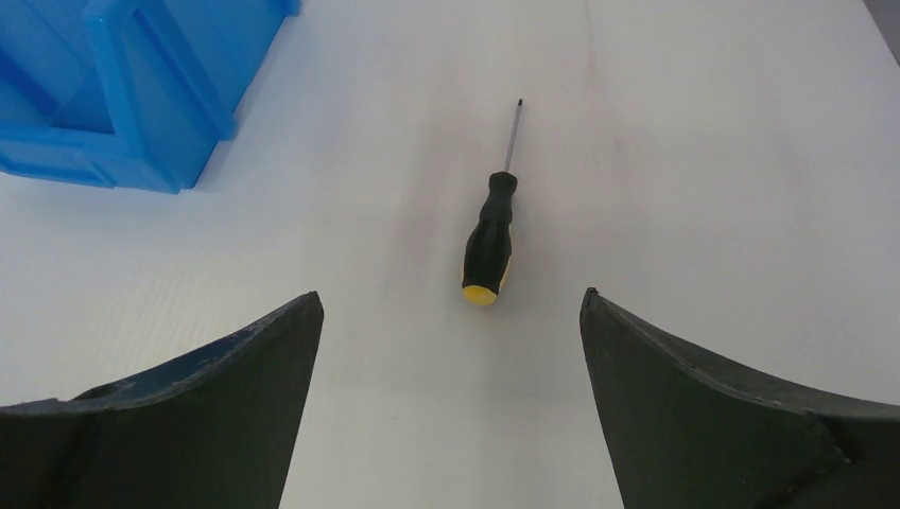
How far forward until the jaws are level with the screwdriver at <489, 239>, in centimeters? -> 8.2 cm ahead.
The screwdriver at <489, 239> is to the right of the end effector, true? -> yes
